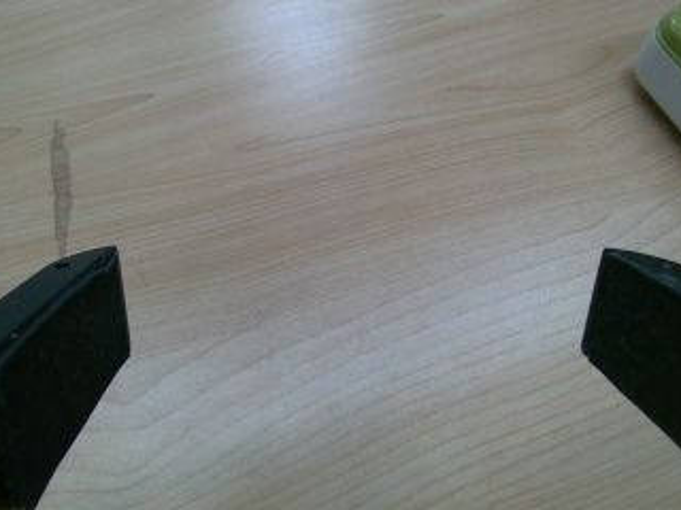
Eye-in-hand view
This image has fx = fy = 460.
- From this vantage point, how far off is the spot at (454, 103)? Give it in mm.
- approx. 259 mm
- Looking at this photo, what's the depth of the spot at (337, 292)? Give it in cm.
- approx. 20.8 cm
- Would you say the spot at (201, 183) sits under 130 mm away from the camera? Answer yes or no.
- no
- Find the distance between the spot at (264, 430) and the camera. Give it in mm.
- approx. 181 mm
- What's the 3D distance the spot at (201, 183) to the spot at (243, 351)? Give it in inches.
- approx. 3.7 in
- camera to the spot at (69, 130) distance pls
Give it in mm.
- approx. 251 mm
